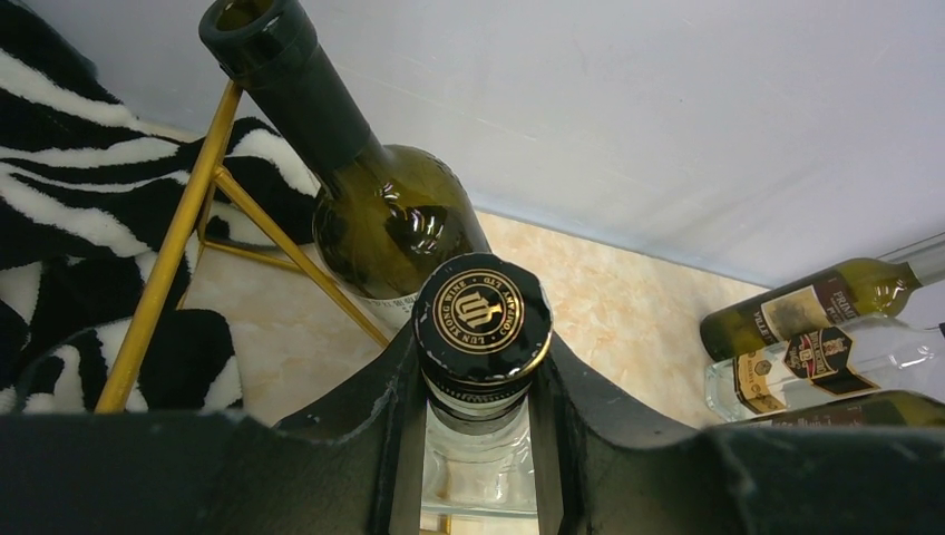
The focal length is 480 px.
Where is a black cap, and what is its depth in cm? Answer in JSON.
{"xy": [480, 307], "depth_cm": 10.7}
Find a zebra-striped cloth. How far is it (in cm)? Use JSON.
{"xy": [93, 175], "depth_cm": 25.7}
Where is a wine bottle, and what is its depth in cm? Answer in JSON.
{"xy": [395, 222], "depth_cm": 19.9}
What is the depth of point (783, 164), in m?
0.530
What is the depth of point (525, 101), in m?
0.396
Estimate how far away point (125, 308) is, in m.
0.248
